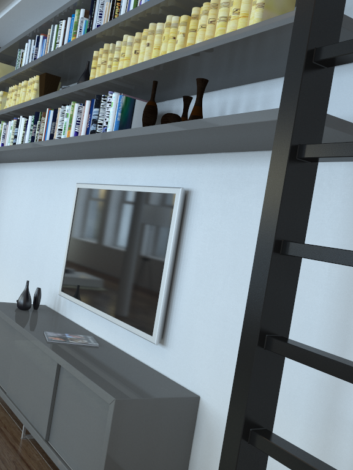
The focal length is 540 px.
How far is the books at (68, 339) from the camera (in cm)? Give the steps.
Endpoints: (45, 336), (96, 341)
Real size ~ 30.4 cm
Apparent size = sqrt((96 - 45)**2 + (341 - 336)**2) = 51 px
Depth = focal length * real size / apparent size = 540 * 30.4 / 51 = 321.9 cm
